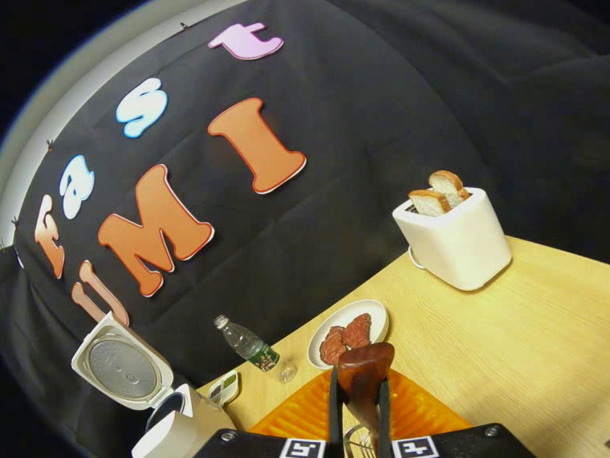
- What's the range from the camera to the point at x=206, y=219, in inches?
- 27.0 inches
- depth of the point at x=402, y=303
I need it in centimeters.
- 46.8 centimeters
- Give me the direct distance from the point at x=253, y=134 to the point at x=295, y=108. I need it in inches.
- 5.5 inches
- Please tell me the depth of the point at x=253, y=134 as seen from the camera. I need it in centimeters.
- 64.9 centimeters
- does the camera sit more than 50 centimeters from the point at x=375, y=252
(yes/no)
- yes
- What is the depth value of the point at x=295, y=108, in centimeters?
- 63.7 centimeters
